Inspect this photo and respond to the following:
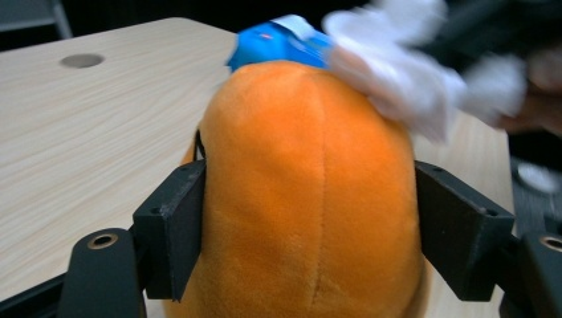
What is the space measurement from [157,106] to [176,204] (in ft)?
0.907

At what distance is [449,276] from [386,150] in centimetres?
3.7

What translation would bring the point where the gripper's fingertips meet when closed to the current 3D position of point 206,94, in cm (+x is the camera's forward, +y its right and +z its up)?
(23.1, -9.9, 8.5)

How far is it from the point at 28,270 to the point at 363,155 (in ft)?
0.664

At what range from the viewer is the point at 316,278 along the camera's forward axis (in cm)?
7.2

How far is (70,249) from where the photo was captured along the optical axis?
0.585 ft

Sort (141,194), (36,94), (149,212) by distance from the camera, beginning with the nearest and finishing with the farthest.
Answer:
(149,212) < (141,194) < (36,94)

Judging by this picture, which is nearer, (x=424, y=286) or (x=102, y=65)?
(x=424, y=286)

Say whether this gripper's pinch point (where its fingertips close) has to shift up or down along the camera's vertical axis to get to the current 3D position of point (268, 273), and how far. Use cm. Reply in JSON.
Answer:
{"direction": "down", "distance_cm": 2.2}

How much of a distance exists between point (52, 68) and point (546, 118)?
48.2 centimetres

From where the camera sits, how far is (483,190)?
26.8cm

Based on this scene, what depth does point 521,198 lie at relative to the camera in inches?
48.35

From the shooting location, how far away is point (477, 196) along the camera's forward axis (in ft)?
0.241

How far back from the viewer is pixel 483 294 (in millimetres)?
72

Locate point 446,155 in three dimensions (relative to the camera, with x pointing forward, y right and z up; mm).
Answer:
(304, 175, 4)

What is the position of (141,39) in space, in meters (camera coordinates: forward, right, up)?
(0.459, -0.225, 0.193)

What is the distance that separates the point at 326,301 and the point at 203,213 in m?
0.041

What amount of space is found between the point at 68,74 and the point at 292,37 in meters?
0.273

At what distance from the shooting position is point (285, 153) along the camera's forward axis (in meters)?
0.075

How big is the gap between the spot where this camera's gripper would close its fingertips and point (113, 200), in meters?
0.166

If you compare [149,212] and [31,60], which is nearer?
[149,212]

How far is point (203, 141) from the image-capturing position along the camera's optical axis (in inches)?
3.58

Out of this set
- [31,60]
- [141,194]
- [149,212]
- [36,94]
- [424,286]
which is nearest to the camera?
[149,212]

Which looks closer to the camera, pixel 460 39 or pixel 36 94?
pixel 460 39

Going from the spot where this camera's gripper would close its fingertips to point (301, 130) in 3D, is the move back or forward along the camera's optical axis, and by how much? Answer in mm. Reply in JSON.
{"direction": "back", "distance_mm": 38}

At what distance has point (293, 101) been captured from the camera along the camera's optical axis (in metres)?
0.079

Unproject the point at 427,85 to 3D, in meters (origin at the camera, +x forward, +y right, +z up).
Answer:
(0.087, 0.044, 0.022)
